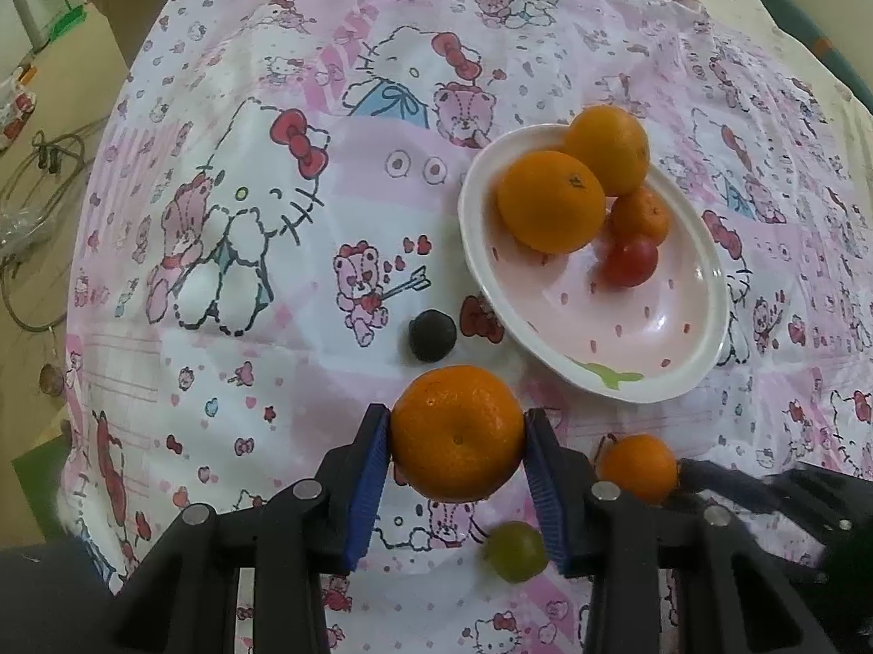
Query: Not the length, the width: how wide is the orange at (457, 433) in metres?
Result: approximately 0.039 m
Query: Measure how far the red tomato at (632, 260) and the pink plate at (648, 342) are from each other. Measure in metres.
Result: approximately 0.054 m
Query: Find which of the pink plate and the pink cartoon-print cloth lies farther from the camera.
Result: the pink plate
